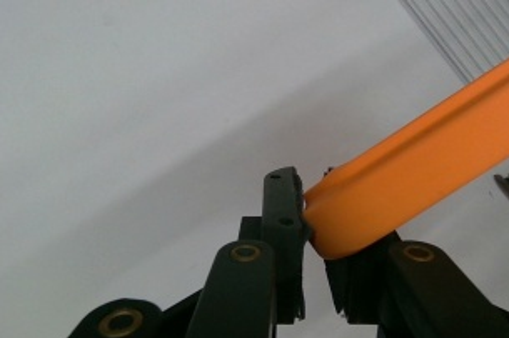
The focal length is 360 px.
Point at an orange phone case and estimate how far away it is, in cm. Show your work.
Position in the image: (466, 125)
Edge pixels: (449, 99), (491, 165)
Apparent size = sqrt((491 - 449)**2 + (165 - 99)**2) = 78 px
True size ~ 1.9 cm
Distance from the camera = focal length * true size / apparent size = 360 * 1.9 / 78 = 8.8 cm
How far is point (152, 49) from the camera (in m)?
0.226
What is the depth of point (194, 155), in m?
0.220
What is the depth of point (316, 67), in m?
0.243
